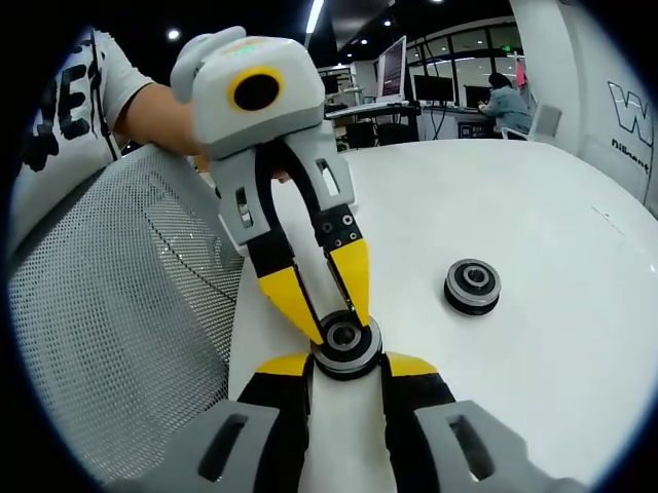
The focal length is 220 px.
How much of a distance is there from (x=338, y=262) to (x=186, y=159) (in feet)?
0.823

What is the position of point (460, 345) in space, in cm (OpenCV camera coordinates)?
(7.5, 5.8, 11.2)

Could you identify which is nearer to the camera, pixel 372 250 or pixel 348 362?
pixel 348 362

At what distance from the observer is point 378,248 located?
20.0cm

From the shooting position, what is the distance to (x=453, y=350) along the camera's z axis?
0.111 m

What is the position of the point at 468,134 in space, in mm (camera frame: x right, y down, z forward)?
(1217, -1120, 1569)

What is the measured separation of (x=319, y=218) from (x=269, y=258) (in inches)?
1.35

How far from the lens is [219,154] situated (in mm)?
96

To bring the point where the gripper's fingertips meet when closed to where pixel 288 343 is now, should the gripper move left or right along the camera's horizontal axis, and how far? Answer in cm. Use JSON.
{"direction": "left", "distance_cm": 3.9}

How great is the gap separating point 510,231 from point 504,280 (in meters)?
0.079

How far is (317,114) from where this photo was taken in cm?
9.7

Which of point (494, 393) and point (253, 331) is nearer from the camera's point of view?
point (494, 393)

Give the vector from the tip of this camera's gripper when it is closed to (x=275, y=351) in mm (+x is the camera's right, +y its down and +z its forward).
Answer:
(-48, 7, 9)

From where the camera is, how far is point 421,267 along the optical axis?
0.561ft

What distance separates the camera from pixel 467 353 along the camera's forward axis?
0.347ft

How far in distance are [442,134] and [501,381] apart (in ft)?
7.233

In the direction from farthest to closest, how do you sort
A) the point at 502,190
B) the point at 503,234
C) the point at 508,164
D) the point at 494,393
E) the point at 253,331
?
1. the point at 508,164
2. the point at 502,190
3. the point at 503,234
4. the point at 253,331
5. the point at 494,393

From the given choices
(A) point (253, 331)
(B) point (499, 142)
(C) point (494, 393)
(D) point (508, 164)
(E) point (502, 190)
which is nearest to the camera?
(C) point (494, 393)

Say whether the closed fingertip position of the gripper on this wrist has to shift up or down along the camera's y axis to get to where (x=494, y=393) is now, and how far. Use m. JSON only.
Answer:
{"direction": "down", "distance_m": 0.019}

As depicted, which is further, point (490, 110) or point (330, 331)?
point (490, 110)

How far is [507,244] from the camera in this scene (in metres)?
0.167

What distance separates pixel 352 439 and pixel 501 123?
7.207 feet

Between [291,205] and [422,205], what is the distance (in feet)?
0.600

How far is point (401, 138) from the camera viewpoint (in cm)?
206.0

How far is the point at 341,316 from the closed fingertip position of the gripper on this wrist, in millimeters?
23

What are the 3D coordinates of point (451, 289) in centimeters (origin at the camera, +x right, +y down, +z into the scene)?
(7.5, 2.4, 13.0)

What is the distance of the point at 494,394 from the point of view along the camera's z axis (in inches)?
3.14
